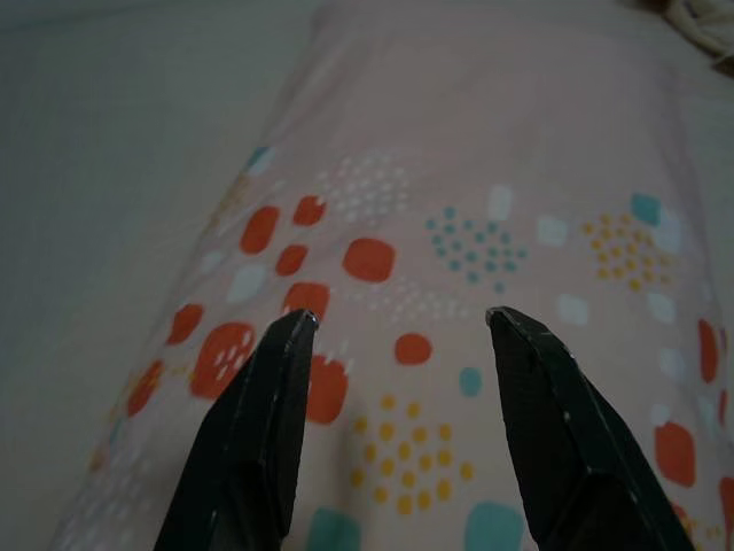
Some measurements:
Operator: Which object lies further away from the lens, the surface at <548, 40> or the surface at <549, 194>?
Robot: surface at <548, 40>
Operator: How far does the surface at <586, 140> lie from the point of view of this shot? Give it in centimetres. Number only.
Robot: 33.7
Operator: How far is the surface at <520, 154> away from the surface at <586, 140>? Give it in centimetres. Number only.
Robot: 5.4
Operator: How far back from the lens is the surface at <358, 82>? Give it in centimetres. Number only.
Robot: 37.2
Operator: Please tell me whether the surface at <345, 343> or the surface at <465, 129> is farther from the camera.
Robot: surface at <465, 129>
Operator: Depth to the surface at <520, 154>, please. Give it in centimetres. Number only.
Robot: 32.6
